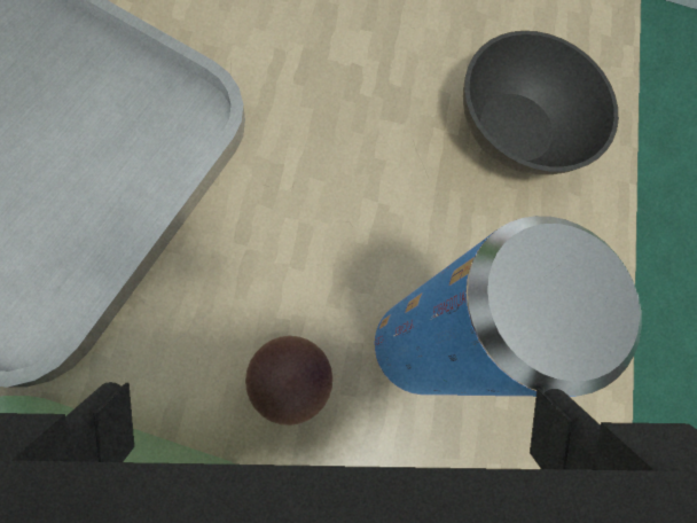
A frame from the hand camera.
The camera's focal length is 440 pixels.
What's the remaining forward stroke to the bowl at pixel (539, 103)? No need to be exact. 21 cm
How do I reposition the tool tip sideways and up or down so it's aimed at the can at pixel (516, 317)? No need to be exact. right 5 cm and up 3 cm
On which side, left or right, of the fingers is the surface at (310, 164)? left
